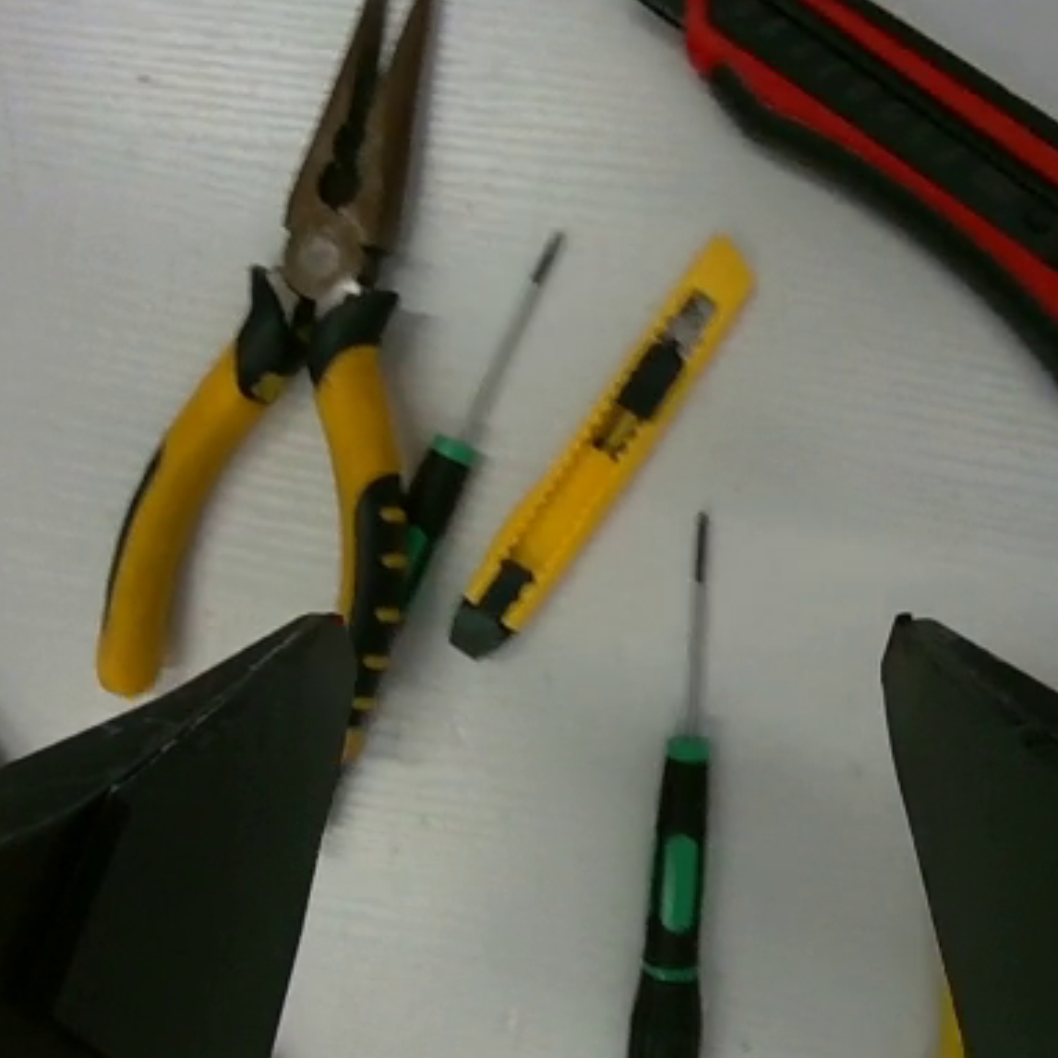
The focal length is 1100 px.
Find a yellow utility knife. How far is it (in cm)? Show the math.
Location: (599, 452)
Endpoints: (461, 650), (744, 257)
Size in pixels = √((744 - 461)² + (650 - 257)²) = 484 px
Actual size ≈ 10.1 cm
Depth = focal length × actual size / size in pixels = 1100 × 10.1 / 484 = 23.0 cm
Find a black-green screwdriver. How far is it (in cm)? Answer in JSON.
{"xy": [674, 912], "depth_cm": 22.9}
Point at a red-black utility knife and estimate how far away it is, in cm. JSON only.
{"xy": [967, 173], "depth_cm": 21.0}
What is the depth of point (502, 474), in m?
0.23
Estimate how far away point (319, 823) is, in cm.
13.6
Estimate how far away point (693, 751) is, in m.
0.23
